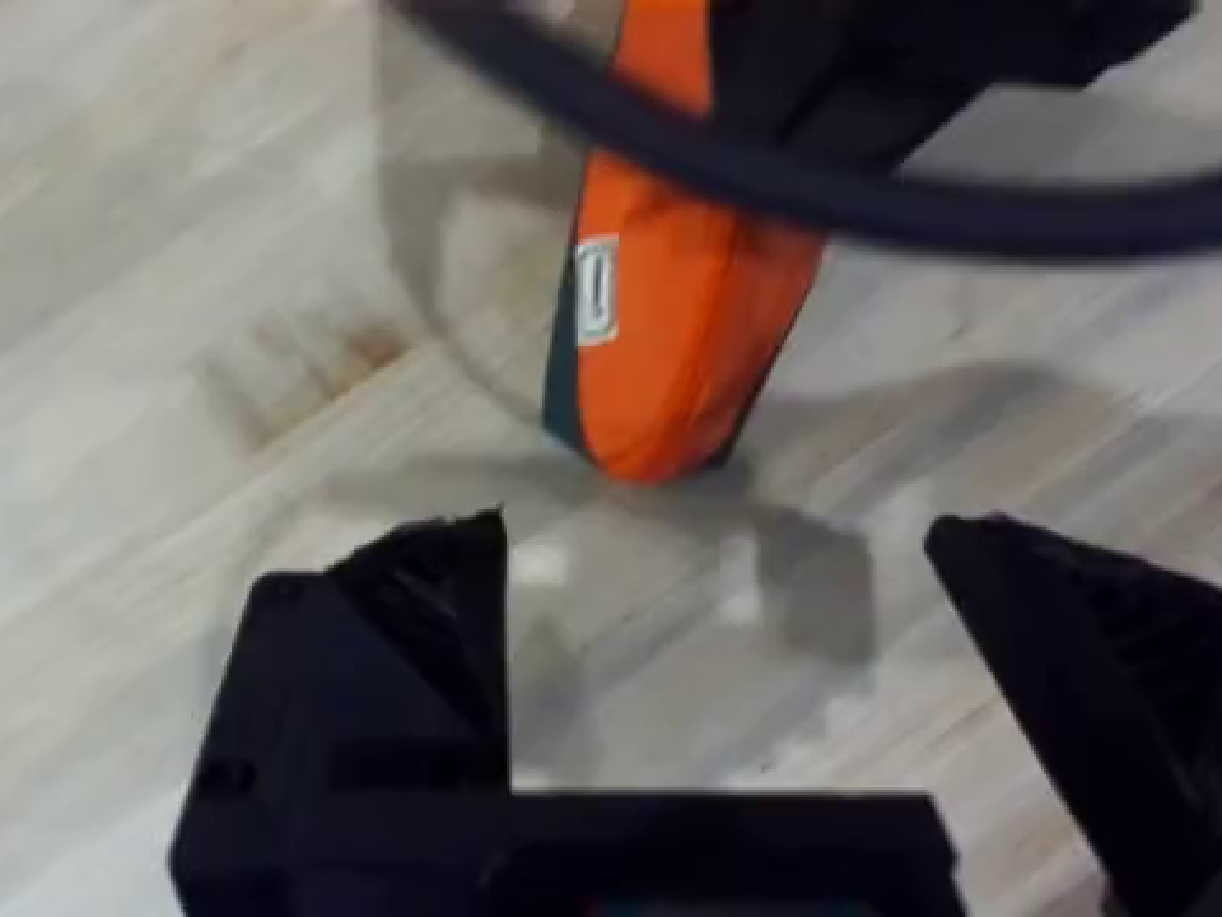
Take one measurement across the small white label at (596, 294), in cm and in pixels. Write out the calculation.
Physical span ≈ 3.8 cm
Endpoints: (596, 240), (596, 345)
Span in pixels = 345 - 240 = 105 px
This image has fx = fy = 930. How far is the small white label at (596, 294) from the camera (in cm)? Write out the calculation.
Depth = focal length · physical span / span in pixels = 930 · 3.8 / 105 = 33.7 cm
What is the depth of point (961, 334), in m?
0.38
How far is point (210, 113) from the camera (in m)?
0.39
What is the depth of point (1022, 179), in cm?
39.0
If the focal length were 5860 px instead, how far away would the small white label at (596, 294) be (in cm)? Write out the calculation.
Depth = focal length · physical span / span in pixels = 5860 · 3.8 / 105 = 212.1 cm
